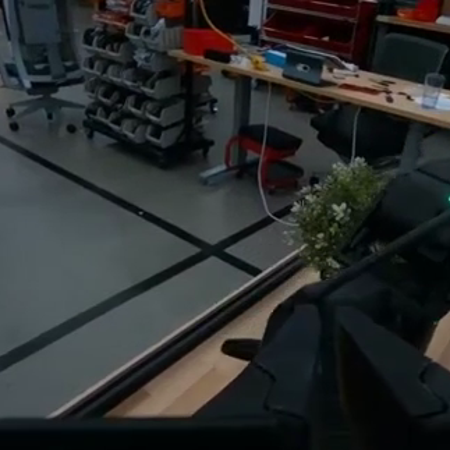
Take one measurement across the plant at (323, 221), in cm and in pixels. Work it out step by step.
Real size ≈ 14.4 cm
Endpoints: (304, 256), (358, 159)
Apparent size = sqrt((358 - 304)^2 + (256 - 159)^2) = 111 px
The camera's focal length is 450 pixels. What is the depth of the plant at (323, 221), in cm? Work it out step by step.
Depth = focal length * real size / apparent size = 450 * 14.4 / 111 = 58.4 cm
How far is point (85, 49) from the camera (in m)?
3.36
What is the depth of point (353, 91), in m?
2.36
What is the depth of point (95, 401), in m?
0.47
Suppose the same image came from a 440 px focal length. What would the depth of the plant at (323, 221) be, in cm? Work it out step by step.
Depth = focal length * real size / apparent size = 440 * 14.4 / 111 = 57.1 cm
